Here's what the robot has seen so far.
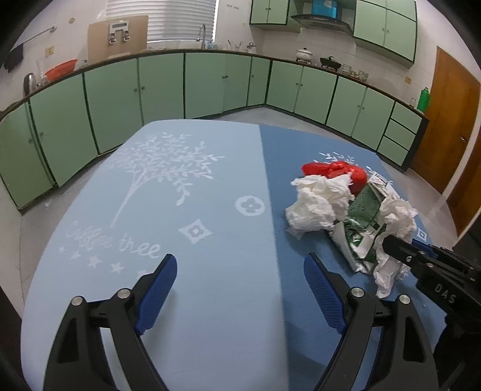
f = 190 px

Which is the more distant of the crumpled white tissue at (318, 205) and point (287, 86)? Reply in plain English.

Point (287, 86) is further away.

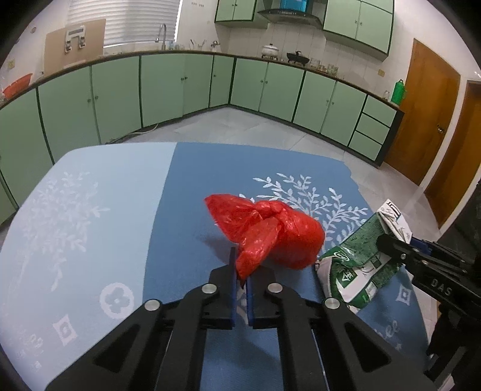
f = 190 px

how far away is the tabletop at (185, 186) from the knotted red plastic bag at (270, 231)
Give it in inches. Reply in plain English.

It's about 5.5 inches.

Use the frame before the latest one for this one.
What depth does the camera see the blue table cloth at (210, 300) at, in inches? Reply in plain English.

Approximately 5.0 inches.

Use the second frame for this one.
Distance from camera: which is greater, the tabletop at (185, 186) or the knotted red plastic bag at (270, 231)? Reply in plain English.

The tabletop.

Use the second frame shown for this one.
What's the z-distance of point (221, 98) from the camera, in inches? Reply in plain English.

81.8 inches from the camera.

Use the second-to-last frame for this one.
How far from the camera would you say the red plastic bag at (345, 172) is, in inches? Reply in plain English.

It's 7.8 inches away.

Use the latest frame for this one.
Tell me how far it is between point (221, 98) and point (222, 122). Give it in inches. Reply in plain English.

Straight line: 23.1 inches.

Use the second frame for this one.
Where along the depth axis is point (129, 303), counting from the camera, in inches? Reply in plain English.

About 4.3 inches from the camera.

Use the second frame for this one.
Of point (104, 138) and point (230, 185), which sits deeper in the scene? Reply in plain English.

Point (104, 138) is further.

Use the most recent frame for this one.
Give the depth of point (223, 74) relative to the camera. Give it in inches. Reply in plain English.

I'd say 72.6 inches.

